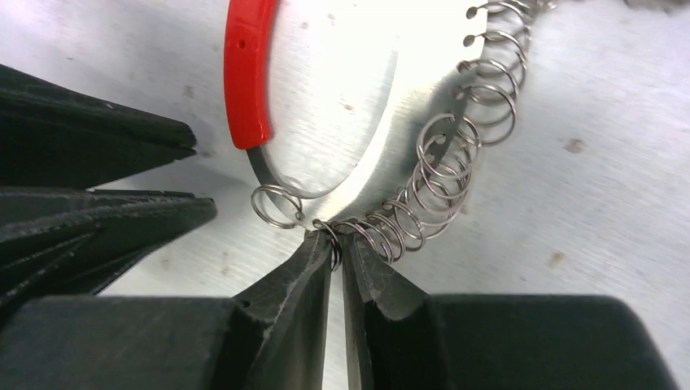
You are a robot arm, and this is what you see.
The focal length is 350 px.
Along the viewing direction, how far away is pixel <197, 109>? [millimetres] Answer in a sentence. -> In this image, the depth of pixel <197, 109> is roughly 154 mm.
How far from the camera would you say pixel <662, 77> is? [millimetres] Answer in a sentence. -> The distance between the lens and pixel <662, 77> is 107 mm.
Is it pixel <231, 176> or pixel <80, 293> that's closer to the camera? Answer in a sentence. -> Out of pixel <231, 176> and pixel <80, 293>, closest to the camera is pixel <80, 293>.
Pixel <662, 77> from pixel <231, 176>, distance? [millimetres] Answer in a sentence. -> As the crow flies, pixel <662, 77> to pixel <231, 176> is 160 mm.
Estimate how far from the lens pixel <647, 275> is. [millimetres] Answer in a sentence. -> The distance between the lens and pixel <647, 275> is 125 mm.
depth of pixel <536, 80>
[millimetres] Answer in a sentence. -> The distance from the camera to pixel <536, 80> is 117 mm.
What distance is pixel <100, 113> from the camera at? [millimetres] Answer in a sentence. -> In this image, the depth of pixel <100, 113> is roughly 116 mm.
